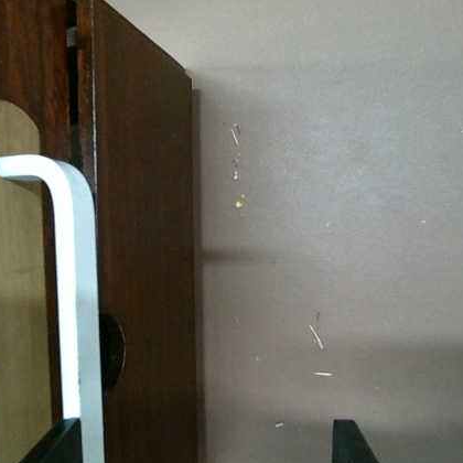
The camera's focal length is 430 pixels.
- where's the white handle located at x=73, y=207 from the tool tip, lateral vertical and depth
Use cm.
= left 4.5; up 8.4; back 1.0
